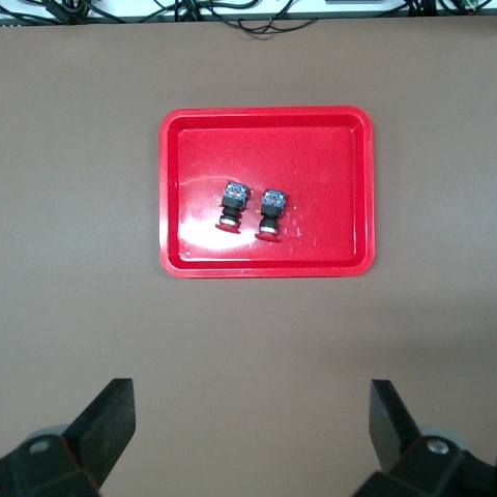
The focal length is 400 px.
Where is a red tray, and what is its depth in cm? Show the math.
Pixel: (310, 152)
Opposite edges: (161, 194), (372, 190)
Span in the image = √((372 − 161)² + (194 − 190)²) = 211 px
Real span ≈ 33.0 cm
Depth = focal length × real span ÷ span in the image = 400 × 33.0 ÷ 211 = 62.6 cm
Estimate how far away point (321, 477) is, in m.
0.638
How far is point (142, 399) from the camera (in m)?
0.644
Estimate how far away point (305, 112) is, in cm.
62.8
